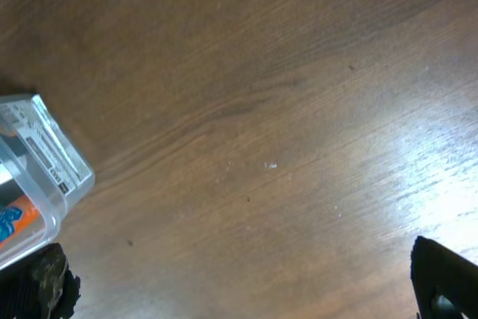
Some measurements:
**From the wrist camera view, how far is the container located at (x=13, y=122) from the fingertips? Reply in plain English.**
Straight-line range from the fingertips to the container located at (x=13, y=122): 246 mm.

